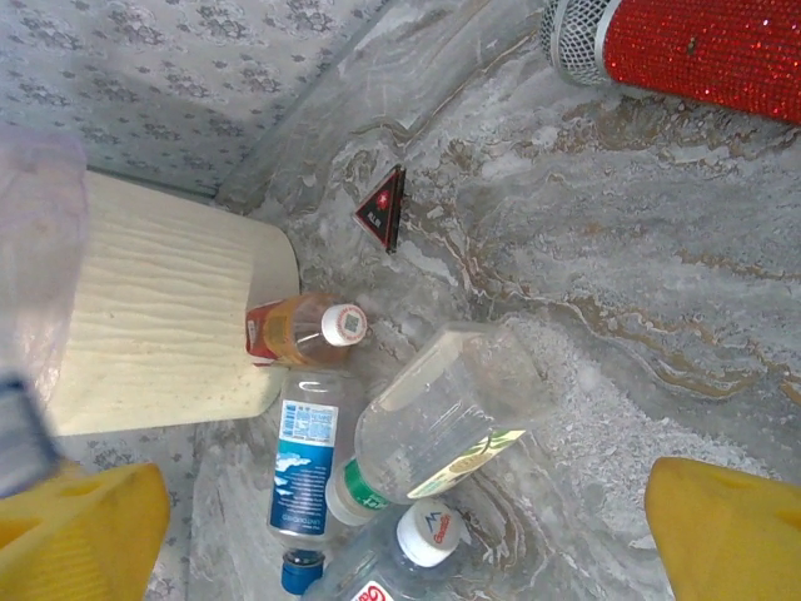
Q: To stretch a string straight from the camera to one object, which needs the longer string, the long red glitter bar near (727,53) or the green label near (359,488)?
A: the green label
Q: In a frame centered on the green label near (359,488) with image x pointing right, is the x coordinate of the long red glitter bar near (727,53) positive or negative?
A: positive
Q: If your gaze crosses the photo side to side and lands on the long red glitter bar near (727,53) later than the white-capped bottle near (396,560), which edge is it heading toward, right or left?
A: right
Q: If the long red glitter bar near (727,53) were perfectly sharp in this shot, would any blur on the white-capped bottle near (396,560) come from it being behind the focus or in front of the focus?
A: behind the focus
